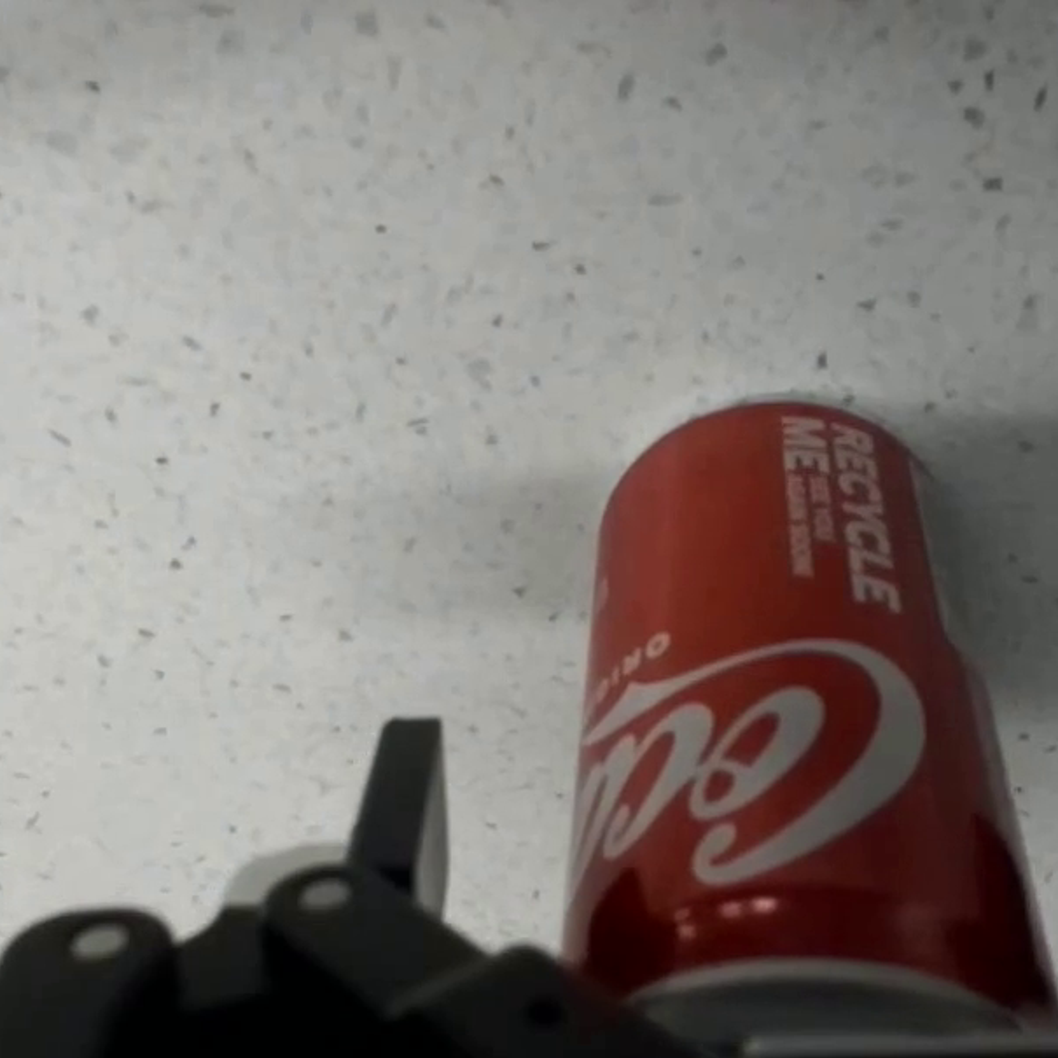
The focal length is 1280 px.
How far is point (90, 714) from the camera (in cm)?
26.2
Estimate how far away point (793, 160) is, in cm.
17.5
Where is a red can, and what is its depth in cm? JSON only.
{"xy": [803, 897], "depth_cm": 13.0}
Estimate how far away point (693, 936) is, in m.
0.132
